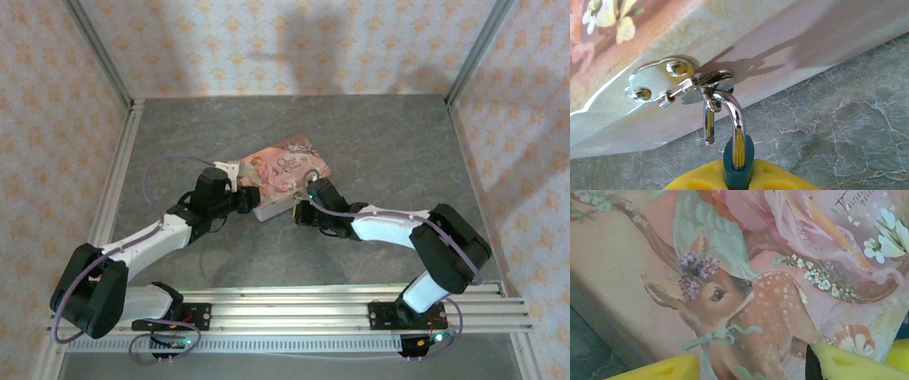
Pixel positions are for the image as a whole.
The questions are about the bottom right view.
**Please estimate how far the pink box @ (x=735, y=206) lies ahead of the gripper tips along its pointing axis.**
About 6.3 cm, forward only.

